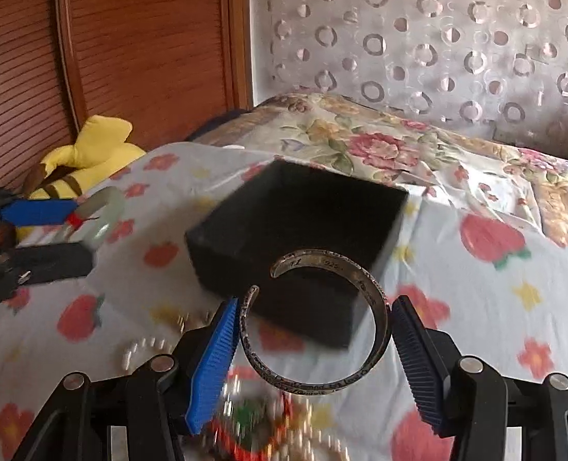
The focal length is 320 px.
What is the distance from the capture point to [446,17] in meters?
1.346

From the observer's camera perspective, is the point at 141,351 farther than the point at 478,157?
No

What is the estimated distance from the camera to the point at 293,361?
0.648 feet

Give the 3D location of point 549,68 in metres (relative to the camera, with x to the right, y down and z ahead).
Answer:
(1.495, -0.938, 1.160)

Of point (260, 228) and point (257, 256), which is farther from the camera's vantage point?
point (260, 228)

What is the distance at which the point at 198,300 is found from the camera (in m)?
0.241

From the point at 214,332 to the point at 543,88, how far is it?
2.086 metres

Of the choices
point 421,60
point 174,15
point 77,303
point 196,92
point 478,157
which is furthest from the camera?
point 421,60

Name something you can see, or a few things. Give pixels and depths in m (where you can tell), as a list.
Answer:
- dark silver open cuff bracelet (377, 297)
- wooden wardrobe (111, 5): 0.636 m
- black box (267, 209): 0.296 m

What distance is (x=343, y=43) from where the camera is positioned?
5.737ft

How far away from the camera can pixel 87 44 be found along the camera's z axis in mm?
638

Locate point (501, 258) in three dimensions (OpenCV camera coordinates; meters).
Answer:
(0.205, 0.028, 0.250)

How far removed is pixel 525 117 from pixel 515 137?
15.7cm

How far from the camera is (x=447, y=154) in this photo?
99.3cm

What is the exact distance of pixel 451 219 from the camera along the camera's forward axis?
29.8cm

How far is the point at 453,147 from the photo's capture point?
103.2 cm

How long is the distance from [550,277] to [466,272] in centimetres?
9.6

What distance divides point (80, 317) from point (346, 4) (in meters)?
2.065
